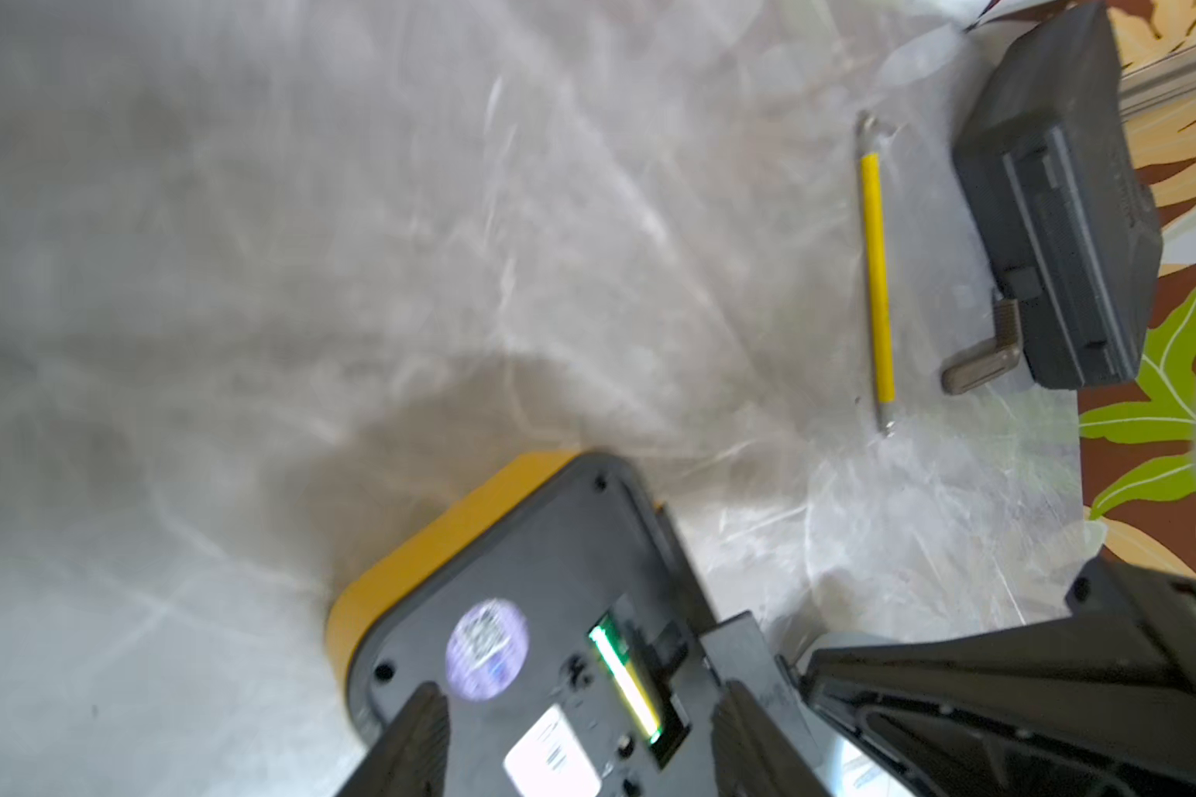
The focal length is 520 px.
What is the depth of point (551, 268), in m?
0.198
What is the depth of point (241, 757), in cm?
13.9
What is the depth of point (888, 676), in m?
0.140
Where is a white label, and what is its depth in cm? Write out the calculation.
Position in the image: (548, 766)
Opposite edges: (521, 795), (585, 755)
Apparent span = sqrt((585 - 521)^2 + (795 - 755)^2) = 75 px
Actual span ≈ 2.1 cm
Depth = focal length * actual span / apparent span = 520 * 2.1 / 75 = 14.6 cm
